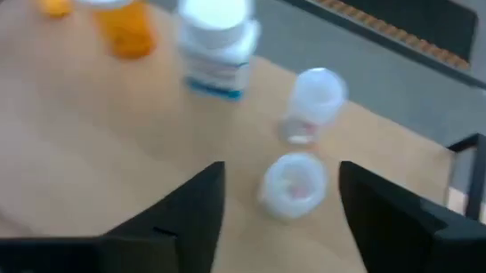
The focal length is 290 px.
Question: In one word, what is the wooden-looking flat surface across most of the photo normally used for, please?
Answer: Support

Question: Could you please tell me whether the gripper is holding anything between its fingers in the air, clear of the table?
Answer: No, it isn't.

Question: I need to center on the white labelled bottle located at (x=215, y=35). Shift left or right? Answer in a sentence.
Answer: To bring the tool in line with the white labelled bottle located at (x=215, y=35), nudge it left.

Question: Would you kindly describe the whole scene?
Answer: This is a blurry view looking down at a light wooden surface, with two dark gripper fingers reaching in from the bottom. A few small items stand on the surface, including an orange container, a white container with a blue-marked label, and two small whitish objects, one of them near the gripper's fingers. Beyond the surface's edge is a grey area with a brown slatted strip.

